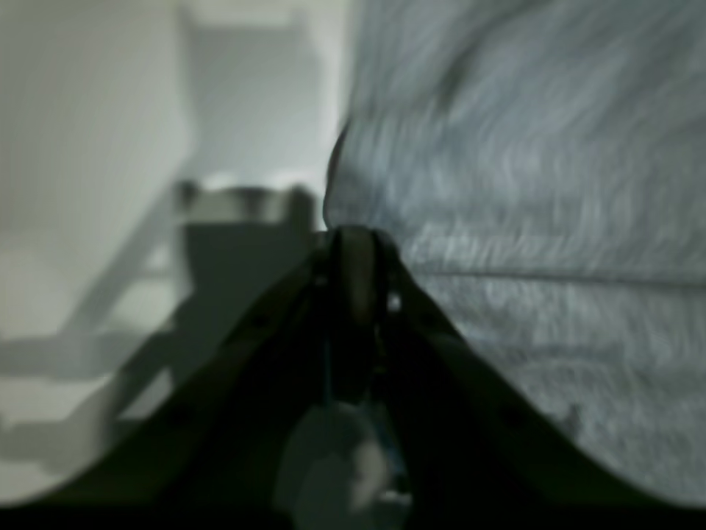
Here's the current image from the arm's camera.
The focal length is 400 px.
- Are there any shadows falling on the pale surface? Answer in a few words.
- Yes, there are.
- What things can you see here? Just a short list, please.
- Grey fabric, a pale surface, dark gripper
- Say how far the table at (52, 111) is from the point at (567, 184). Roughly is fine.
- Best guess: 0.19 metres.
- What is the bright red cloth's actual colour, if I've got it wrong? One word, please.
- Grey
